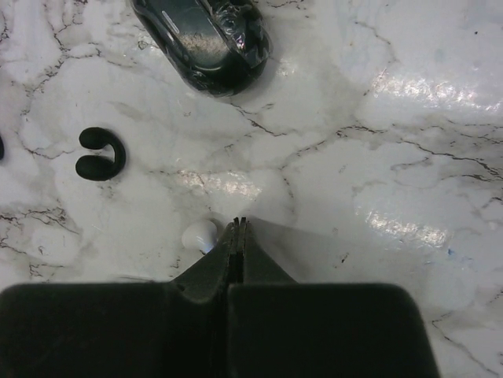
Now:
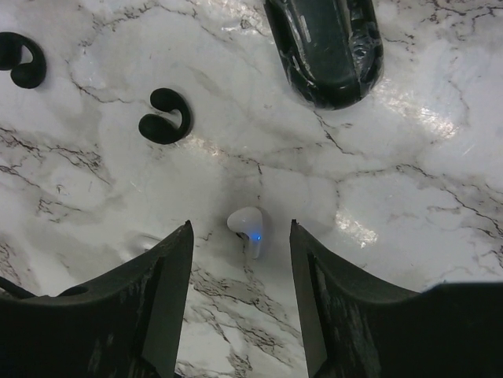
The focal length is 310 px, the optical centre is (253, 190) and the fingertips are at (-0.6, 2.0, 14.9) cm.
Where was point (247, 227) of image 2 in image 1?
[203, 242]
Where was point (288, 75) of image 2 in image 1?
[179, 74]
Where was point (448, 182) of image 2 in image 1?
[402, 131]
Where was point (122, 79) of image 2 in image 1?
[60, 133]
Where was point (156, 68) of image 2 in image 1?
[83, 113]
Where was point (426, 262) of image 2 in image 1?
[417, 233]
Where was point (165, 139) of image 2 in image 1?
[105, 175]
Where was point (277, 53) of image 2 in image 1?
[166, 58]
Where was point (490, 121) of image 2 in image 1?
[421, 48]
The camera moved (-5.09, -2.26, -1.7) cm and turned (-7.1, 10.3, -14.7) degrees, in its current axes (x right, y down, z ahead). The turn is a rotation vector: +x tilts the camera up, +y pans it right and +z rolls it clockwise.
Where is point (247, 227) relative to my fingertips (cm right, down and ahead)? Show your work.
In image 1: (203, 242)
Lens distortion: small
With the camera's turn undone = (203, 242) rotated by (7.1, -10.3, 14.7) degrees = (138, 183)
Shift in x = 138 − 247 = -109 px
Pixels from centre = 138 − 253 = -115 px
Depth = (focal length × move right − pixels from centre × move ahead) / shift = (310 × (-5.09) − (-115) × (-1.7)) / (-109) = (-1577.9 − 195.5) / (-109) = -1773.4 / (-109) = 16.3 cm
Right of the camera = (x − centre x) × depth / focal length = (247 − 253) × 16.3 / 310 = -0.3 cm
Down from the camera = (y − centre y) × depth / focal length = (227 − 190) × 16.3 / 310 = 1.9 cm
Offset = (right, down, depth) − fingertips = (-0.3, 1.9, 16.3) − (-0.6, 2.0, 14.9) = (0.3, -0.1, 1.4) cm
Would the fingertips close on that exact spot? maybe
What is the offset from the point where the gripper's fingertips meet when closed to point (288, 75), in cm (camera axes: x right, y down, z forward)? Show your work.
In image 1: (179, 74)
Lens distortion: small
With the camera's turn undone = (179, 74) rotated by (7.1, -10.3, 14.7) degrees = (153, -5)
Shift in x = 153 − 288 = -135 px
Pixels from centre = 153 − 253 = -100 px
Depth = (focal length × move right − pixels from centre × move ahead) / shift = (310 × (-5.09) − (-100) × (-1.7)) / (-135) = (-1577.9 − 170) / (-135) = -1747.9 / (-135) = 12.9 cm
Right of the camera = (x − centre x) × depth / focal length = (288 − 253) × 12.9 / 310 = 1.5 cm
Down from the camera = (y − centre y) × depth / focal length = (75 − 190) × 12.9 / 310 = -4.8 cm
Offset = (right, down, depth) − fingertips = (1.5, -4.8, 12.9) − (-0.6, 2.0, 14.9) = (2.1, -6.8, -2.0) cm
Would the fingertips close on that exact spot? no
